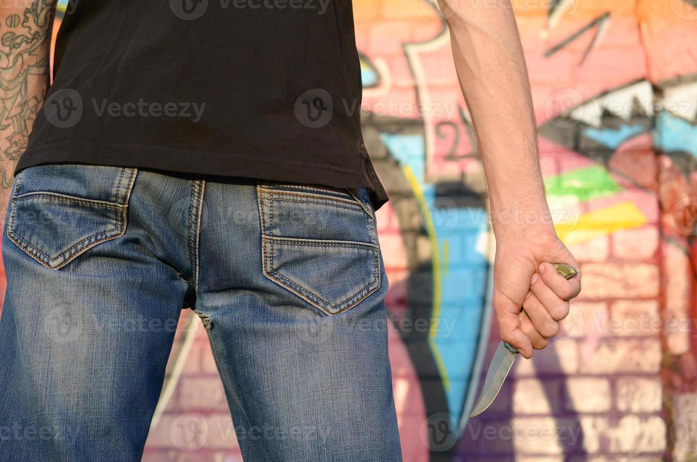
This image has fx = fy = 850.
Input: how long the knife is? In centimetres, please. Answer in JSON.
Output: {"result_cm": 21.1}
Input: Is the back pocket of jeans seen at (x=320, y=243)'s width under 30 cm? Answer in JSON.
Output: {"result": true}
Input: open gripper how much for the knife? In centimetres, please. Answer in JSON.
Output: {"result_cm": 2.5}
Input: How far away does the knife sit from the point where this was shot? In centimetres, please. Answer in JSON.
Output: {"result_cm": 99.3}
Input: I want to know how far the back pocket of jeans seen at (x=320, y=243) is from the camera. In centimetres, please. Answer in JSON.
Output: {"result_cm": 90.3}
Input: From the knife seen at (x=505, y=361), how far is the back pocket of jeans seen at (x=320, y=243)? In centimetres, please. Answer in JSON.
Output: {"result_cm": 27.0}
